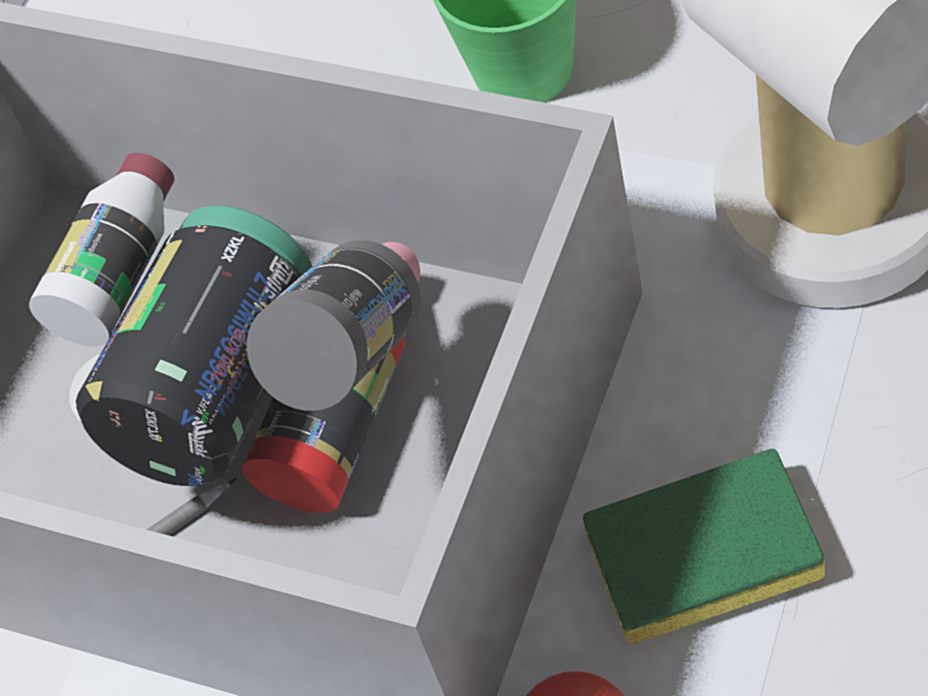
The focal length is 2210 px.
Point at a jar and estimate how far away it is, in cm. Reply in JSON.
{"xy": [189, 349], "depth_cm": 115.6}
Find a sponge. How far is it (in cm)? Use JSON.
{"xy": [704, 545], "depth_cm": 117.3}
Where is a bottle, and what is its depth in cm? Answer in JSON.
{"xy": [335, 323], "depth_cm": 110.5}
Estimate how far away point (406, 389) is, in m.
1.279
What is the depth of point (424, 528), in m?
1.229
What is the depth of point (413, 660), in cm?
105.3
